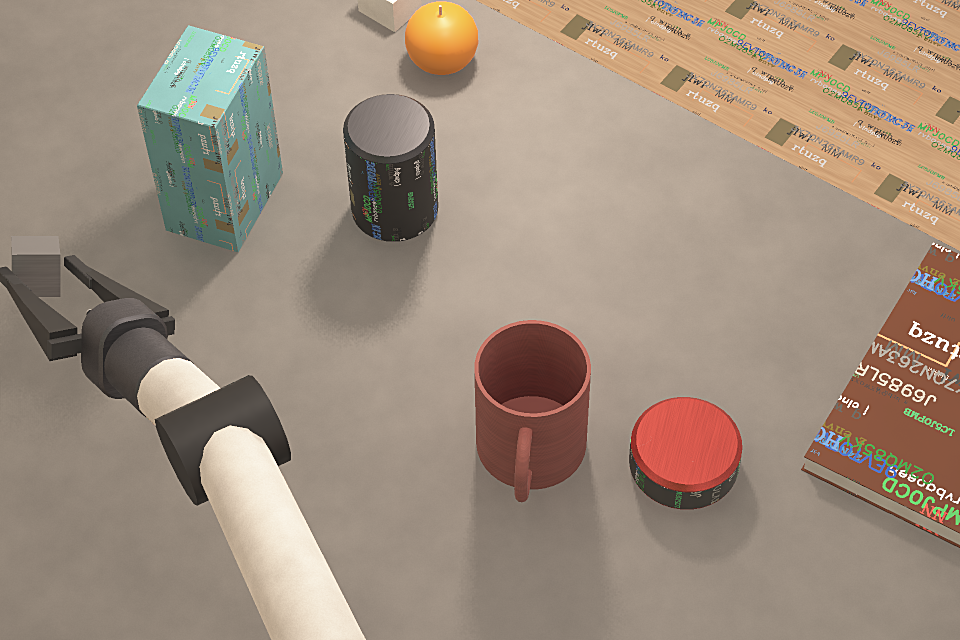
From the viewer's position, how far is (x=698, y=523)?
1.493m

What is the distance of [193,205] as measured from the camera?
161.6 cm

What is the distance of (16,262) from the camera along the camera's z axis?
1345 millimetres

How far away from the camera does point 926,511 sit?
4.835 ft

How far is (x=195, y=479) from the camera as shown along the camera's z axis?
1139mm

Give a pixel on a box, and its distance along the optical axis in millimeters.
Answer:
(212,137), 1529 millimeters

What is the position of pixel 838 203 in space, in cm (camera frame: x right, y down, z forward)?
(30.5, -9.9, 167.1)

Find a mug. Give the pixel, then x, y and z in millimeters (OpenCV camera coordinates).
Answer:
(531, 384), at (40, 51, 1543)

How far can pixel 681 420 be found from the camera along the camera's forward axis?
4.939 feet

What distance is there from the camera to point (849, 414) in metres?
1.524

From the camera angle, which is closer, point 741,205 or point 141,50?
point 741,205

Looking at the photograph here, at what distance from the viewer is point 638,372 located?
1574mm

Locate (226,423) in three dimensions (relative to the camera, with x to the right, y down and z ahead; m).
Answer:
(-0.148, 0.060, 1.145)

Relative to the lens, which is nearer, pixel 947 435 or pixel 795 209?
pixel 947 435

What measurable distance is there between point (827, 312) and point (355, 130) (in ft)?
1.352

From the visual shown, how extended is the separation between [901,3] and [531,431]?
5.499 feet

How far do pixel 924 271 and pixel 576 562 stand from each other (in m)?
0.387

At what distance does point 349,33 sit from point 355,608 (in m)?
0.584

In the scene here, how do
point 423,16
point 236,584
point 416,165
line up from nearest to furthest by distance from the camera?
point 236,584, point 416,165, point 423,16
